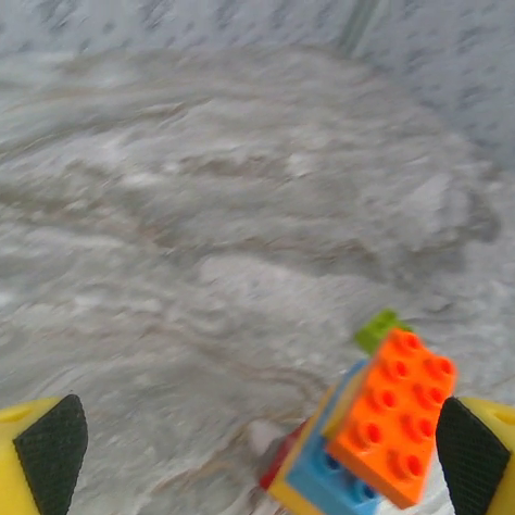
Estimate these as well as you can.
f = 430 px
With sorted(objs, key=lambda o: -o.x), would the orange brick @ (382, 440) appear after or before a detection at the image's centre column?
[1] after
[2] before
2
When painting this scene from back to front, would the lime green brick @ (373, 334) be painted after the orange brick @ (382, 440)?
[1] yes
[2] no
2
